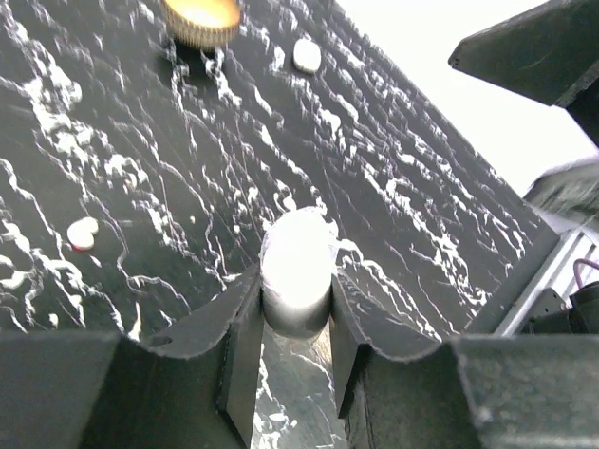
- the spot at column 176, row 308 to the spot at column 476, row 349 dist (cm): 34.6
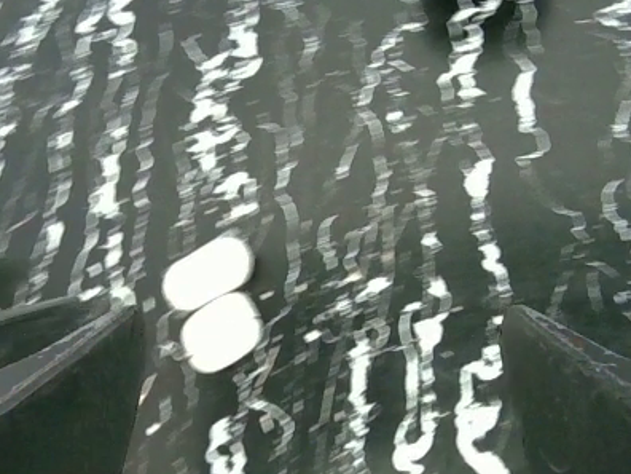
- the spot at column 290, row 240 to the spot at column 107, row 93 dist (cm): 26.6
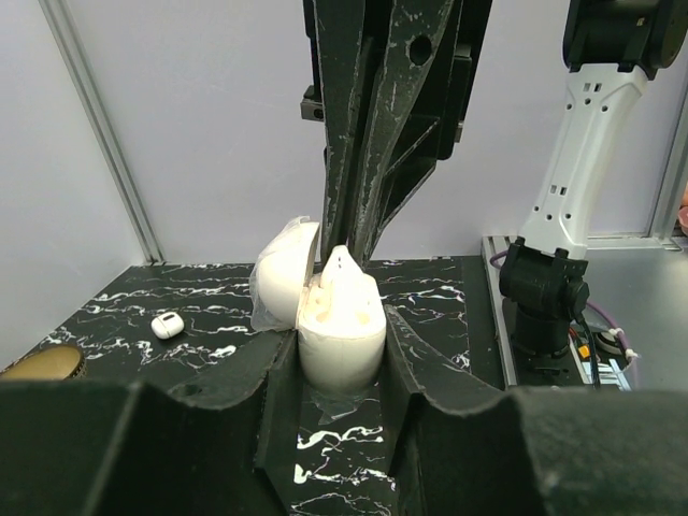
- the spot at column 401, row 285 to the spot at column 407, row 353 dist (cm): 61.8
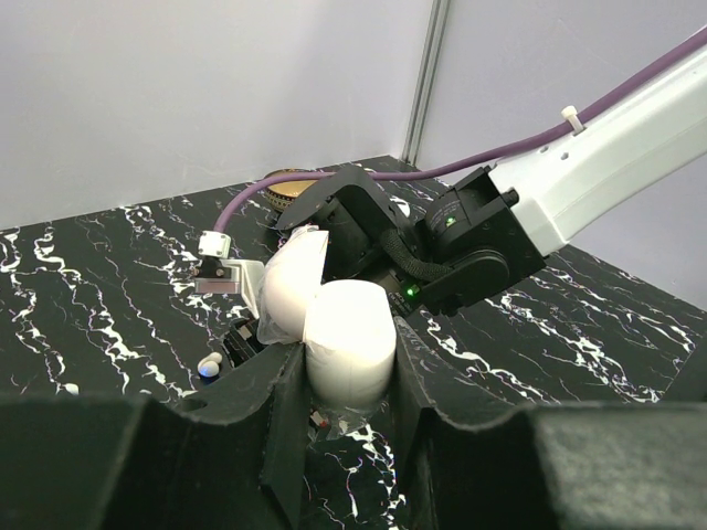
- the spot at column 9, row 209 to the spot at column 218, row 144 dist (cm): 31.4
